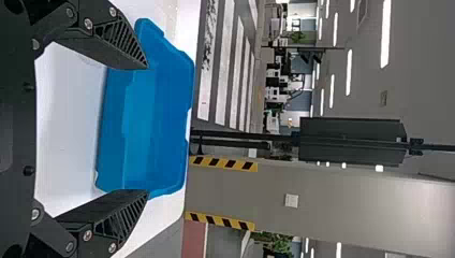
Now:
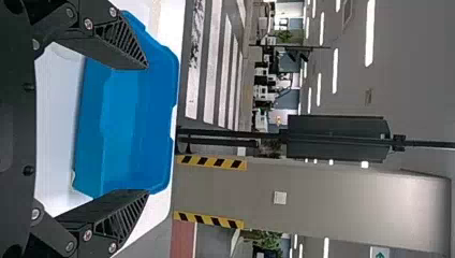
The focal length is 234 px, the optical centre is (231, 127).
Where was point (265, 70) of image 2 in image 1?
[277, 71]
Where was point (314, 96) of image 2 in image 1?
[327, 97]
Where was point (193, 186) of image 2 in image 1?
[205, 187]
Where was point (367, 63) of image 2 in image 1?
[382, 65]
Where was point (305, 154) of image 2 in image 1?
[318, 157]
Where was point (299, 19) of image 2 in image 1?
[312, 20]
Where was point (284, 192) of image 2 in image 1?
[296, 195]
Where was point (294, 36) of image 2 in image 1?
[307, 37]
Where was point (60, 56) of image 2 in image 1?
[86, 62]
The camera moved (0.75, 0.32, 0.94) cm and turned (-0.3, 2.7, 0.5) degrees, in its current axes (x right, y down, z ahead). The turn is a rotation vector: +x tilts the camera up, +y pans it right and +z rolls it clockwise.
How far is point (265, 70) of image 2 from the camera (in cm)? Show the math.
In image 1: (277, 71)
Lens distortion: small
Without the rotation = (277, 71) rotated by (0.3, -2.7, -0.5) degrees = (265, 70)
Disparity in x = 265 - 265 = 0 px, too small to triangulate
Depth ≈ 775.3 cm
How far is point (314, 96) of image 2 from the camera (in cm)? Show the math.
In image 1: (327, 97)
Lens distortion: small
Without the rotation = (327, 97) rotated by (0.3, -2.7, -0.5) degrees = (314, 96)
Disparity in x = 314 - 314 = 0 px, too small to triangulate
Depth ≈ 744.0 cm
